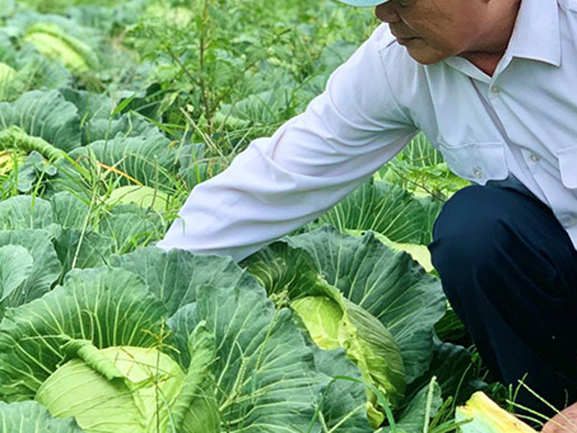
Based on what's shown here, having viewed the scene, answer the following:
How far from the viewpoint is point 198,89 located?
135 inches

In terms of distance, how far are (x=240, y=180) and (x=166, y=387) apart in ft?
1.65

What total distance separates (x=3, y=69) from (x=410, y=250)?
5.05 feet

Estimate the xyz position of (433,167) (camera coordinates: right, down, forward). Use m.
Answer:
(0.39, -0.13, 3.29)

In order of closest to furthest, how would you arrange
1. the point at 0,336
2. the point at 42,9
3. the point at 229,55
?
the point at 0,336, the point at 229,55, the point at 42,9

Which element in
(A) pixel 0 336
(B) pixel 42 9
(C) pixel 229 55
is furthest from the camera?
(B) pixel 42 9

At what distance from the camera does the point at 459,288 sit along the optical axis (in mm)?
2380

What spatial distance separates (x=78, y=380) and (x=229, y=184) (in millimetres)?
560

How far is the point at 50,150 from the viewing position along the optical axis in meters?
3.12

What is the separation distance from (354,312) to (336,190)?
0.83 feet

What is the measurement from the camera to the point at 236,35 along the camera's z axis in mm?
3613

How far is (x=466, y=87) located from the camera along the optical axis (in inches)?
91.9

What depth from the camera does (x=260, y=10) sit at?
12.5ft

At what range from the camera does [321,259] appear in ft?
8.90

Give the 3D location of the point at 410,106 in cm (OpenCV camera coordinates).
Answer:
(24, -22, 239)

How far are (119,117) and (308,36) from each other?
3.44ft

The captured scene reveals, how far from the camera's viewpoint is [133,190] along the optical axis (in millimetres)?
2912

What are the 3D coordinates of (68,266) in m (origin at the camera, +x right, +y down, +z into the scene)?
(-0.48, 0.11, 2.58)

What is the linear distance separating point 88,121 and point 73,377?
1.51 m

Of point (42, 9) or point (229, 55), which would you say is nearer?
point (229, 55)

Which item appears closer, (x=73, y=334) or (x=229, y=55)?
(x=73, y=334)

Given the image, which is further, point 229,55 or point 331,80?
point 229,55

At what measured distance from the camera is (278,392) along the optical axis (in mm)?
2196
